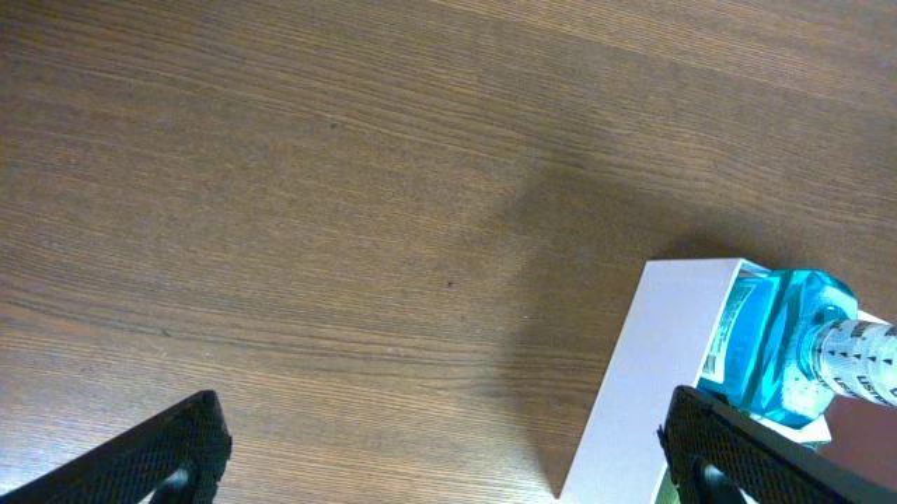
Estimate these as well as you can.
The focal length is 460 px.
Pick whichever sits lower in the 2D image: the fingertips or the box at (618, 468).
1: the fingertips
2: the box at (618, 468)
2: the box at (618, 468)
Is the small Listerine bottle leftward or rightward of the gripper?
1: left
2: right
2: right
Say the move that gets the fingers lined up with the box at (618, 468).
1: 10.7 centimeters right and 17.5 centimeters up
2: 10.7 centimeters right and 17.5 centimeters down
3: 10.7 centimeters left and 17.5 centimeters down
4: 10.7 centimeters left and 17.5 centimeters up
2: 10.7 centimeters right and 17.5 centimeters down
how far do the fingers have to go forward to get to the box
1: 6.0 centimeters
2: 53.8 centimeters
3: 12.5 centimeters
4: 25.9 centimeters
3: 12.5 centimeters
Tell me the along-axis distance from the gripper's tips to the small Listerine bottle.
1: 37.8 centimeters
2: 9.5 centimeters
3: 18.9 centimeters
2: 9.5 centimeters
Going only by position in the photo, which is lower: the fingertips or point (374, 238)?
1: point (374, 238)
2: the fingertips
2: the fingertips
